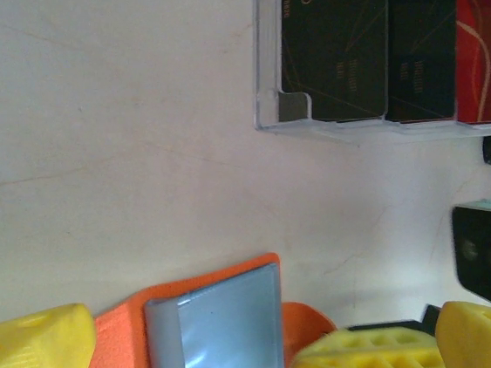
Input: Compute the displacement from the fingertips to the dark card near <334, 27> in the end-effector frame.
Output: right 0.033 m, up 0.073 m and forward 0.109 m
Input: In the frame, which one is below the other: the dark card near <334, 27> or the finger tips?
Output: the finger tips
